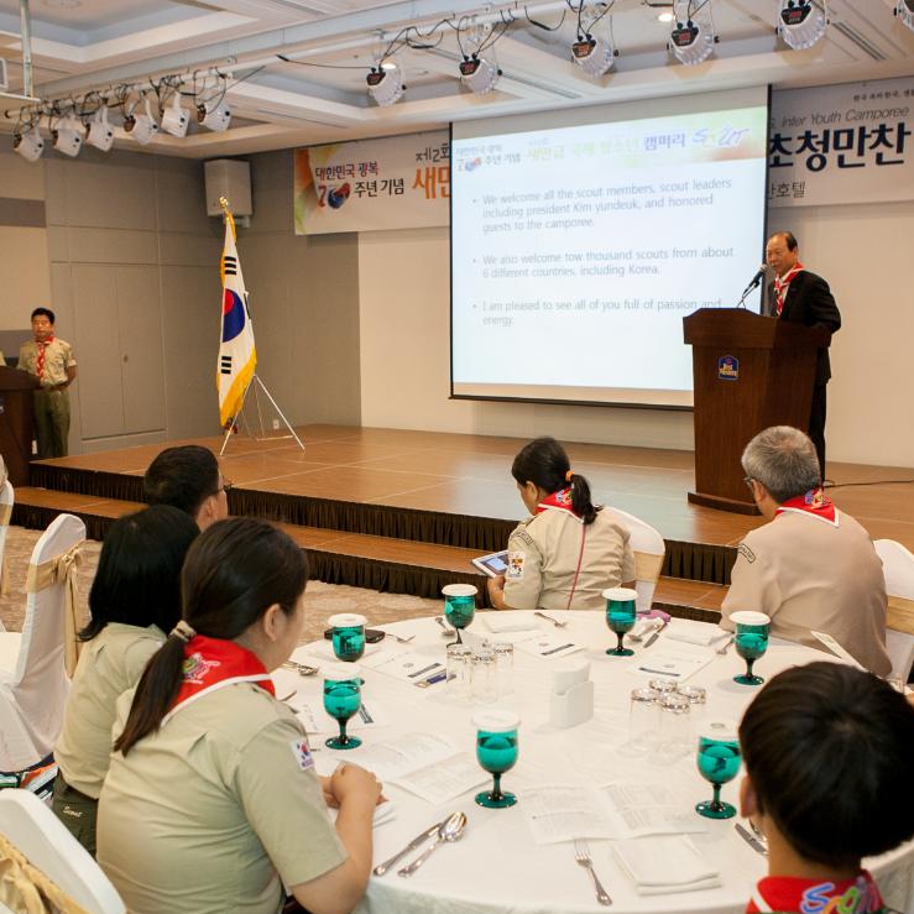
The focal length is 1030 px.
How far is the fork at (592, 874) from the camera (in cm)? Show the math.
Edge pixels: (576, 843), (606, 906)
Physical span ≈ 10.3 cm
Span in pixels = sqrt((606 - 576)^2 + (906 - 843)^2) = 70 px
Depth = focal length * physical span / span in pixels = 1030 * 10.3 / 70 = 151.6 cm
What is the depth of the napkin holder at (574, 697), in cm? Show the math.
Edge pixels: (572, 658), (571, 727)
Physical span ≈ 13.1 cm
Span in pixels = sqrt((572 - 571)^2 + (727 - 658)^2) = 69 px
Depth = focal length * physical span / span in pixels = 1030 * 13.1 / 69 = 195.6 cm
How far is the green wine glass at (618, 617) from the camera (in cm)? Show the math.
Edge pixels: (619, 586), (622, 656)
Physical span ≈ 15.7 cm
Span in pixels = sqrt((622 - 619)^2 + (656 - 586)^2) = 70 px
Depth = focal length * physical span / span in pixels = 1030 * 15.7 / 70 = 231.0 cm
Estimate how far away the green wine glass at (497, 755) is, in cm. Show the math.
Edge pixels: (497, 713), (497, 808)
Physical span ≈ 15.0 cm
Span in pixels = 808 - 713 = 95 px
Depth = focal length * physical span / span in pixels = 1030 * 15.0 / 95 = 162.6 cm
